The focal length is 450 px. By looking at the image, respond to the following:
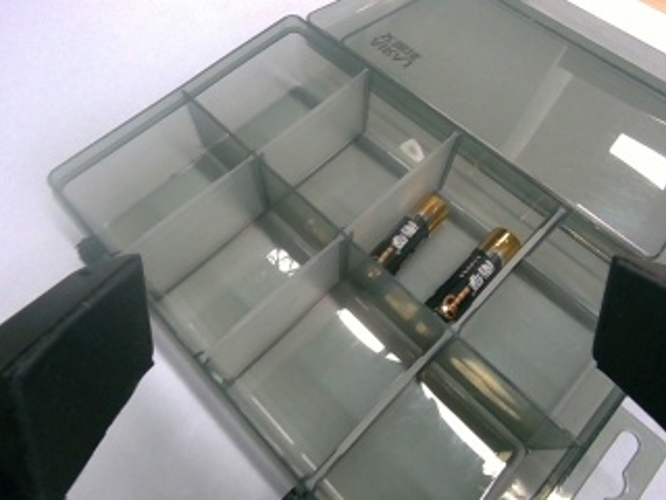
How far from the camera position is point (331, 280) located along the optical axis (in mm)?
183

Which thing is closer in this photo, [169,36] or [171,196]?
[171,196]

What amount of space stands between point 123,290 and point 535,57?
24.7cm

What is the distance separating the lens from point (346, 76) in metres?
0.230

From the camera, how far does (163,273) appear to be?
0.178m

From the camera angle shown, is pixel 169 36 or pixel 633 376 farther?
pixel 169 36

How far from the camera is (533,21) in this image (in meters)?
0.255

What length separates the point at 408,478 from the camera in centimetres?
16.1

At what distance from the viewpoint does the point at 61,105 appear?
9.36 inches

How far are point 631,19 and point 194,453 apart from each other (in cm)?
31.1

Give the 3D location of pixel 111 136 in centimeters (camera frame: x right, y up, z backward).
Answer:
(-8.8, 4.5, -17.7)

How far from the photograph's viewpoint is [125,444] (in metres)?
0.167

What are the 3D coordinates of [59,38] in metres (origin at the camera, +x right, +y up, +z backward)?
(-0.159, 0.123, -0.258)

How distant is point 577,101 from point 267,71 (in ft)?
0.519

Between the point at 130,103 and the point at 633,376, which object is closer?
the point at 633,376

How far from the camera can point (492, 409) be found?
0.532 ft

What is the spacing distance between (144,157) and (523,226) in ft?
0.559

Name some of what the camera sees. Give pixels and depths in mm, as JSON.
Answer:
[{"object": "box", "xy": [232, 209], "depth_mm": 185}]
